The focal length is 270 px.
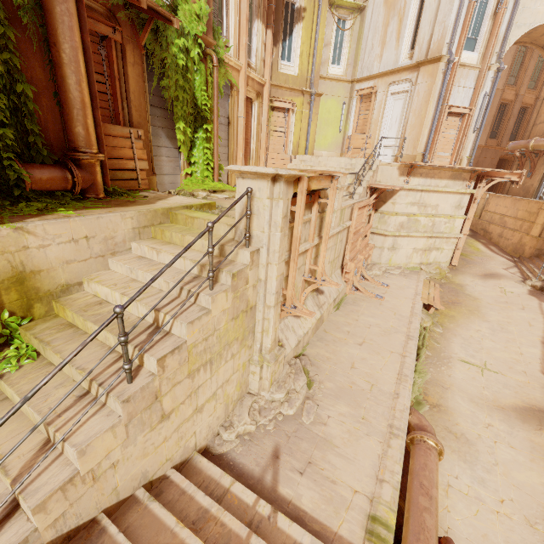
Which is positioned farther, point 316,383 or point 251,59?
point 251,59

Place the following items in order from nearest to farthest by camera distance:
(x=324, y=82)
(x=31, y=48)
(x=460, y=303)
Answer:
(x=31, y=48)
(x=460, y=303)
(x=324, y=82)

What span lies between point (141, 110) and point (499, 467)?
1258 centimetres

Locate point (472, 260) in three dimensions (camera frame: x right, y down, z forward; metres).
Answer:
(11.20, -0.64, 15.22)

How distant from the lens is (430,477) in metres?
5.23

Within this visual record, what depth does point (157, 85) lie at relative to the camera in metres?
8.03

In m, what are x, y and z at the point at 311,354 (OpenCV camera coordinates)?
(1.06, 2.22, 7.29)

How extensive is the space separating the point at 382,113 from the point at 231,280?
16306 mm

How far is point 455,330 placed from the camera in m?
10.3

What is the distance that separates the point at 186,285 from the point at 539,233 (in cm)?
1898

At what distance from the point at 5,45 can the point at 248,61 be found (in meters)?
9.61

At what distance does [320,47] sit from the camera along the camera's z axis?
13320 millimetres

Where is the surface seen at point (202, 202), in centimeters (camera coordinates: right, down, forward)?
(-169, -169, 663)

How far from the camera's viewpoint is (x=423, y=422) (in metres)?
6.38

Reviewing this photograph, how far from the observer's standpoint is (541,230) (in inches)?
572

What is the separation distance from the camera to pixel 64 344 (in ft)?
12.0

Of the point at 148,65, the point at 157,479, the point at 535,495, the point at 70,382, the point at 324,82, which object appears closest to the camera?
the point at 70,382

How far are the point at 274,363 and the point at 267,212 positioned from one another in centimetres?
305

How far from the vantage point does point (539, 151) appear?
15.7 meters

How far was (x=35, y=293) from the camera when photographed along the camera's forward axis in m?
4.04

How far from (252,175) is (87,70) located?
4472mm

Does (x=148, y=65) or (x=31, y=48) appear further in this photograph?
(x=148, y=65)

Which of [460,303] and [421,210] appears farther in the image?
[421,210]
